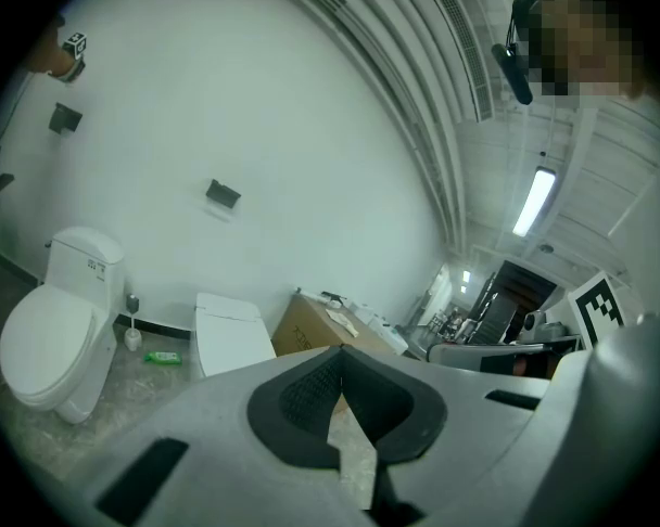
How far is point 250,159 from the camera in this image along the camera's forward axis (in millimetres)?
804

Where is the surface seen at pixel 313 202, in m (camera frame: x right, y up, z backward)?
(-0.124, 0.448, -1.153)

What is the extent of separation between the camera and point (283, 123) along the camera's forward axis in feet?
2.641

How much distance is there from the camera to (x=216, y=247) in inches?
34.82

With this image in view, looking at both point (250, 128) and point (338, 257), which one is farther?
point (338, 257)

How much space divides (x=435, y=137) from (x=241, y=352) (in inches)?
85.11

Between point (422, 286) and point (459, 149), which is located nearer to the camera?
point (459, 149)

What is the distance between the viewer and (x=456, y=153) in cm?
115.4

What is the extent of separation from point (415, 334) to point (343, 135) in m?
4.152

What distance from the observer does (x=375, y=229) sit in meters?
1.670

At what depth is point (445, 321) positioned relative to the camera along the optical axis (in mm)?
3613

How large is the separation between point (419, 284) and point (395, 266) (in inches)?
54.74

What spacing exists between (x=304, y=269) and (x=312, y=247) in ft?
0.632

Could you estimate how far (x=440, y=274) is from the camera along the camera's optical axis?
3.775m

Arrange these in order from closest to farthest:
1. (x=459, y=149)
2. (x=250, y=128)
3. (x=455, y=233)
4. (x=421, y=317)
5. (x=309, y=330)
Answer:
(x=250, y=128), (x=309, y=330), (x=459, y=149), (x=455, y=233), (x=421, y=317)

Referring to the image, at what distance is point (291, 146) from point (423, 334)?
4.474m

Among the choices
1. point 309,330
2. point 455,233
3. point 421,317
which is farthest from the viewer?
point 421,317

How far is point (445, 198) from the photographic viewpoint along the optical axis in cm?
195.1

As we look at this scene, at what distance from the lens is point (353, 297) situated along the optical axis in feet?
6.295

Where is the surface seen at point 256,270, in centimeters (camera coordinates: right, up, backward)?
(-51.7, -4.9, -110.3)

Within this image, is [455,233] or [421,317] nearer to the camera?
[455,233]

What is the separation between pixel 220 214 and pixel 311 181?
622 millimetres

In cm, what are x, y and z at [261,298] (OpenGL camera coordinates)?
(-53.5, -27.2, -120.4)
